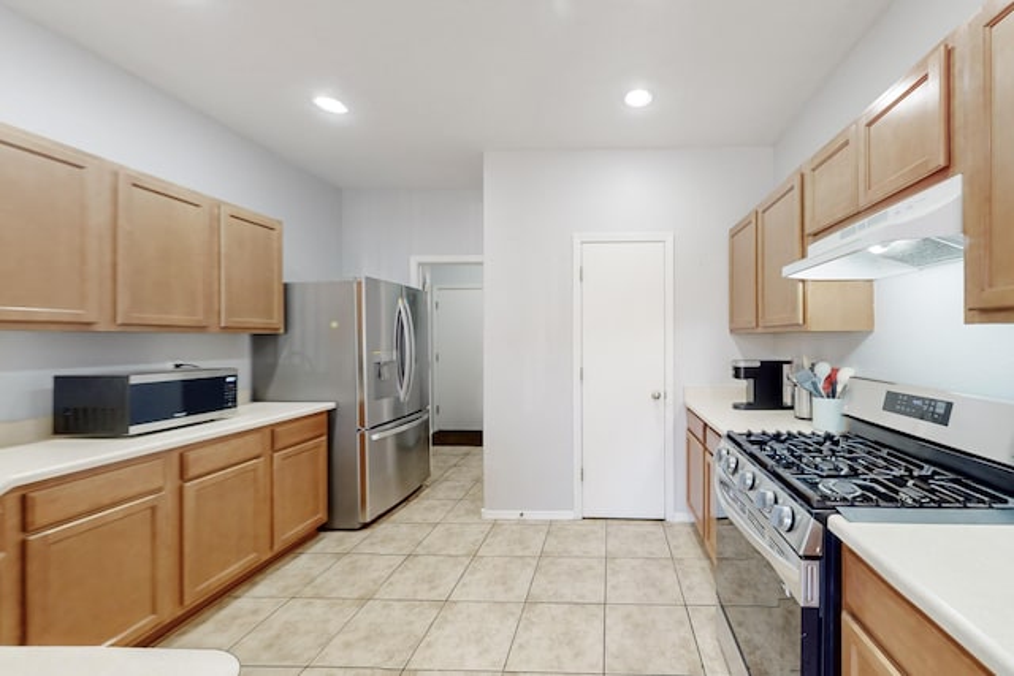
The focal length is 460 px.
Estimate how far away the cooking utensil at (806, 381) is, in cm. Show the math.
Edge pixels: (793, 373), (824, 394)
Actual span ≈ 17.9 cm
Span in pixels = √((824 − 793)² + (394 − 373)²) = 37 px
Distance = focal length × actual span ÷ span in pixels = 460 × 17.9 ÷ 37 = 222.5 cm
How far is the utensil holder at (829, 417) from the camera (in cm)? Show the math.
Edge pixels: (828, 397), (828, 433)
Actual span ≈ 16.0 cm
Span in pixels = 433 − 397 = 36 px
Distance = focal length × actual span ÷ span in pixels = 460 × 16.0 ÷ 36 = 204.4 cm
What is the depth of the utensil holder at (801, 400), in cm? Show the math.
Edge pixels: (801, 387), (801, 419)
Actual span ≈ 17.6 cm
Span in pixels = 419 − 387 = 32 px
Distance = focal length × actual span ÷ span in pixels = 460 × 17.6 ÷ 32 = 253.0 cm
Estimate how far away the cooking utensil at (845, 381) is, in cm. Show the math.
Edge pixels: (851, 367), (835, 397)
Actual span ≈ 15.4 cm
Span in pixels = √((851 − 835)² + (397 − 367)²) = 34 px
Distance = focal length × actual span ÷ span in pixels = 460 × 15.4 ÷ 34 = 208.4 cm
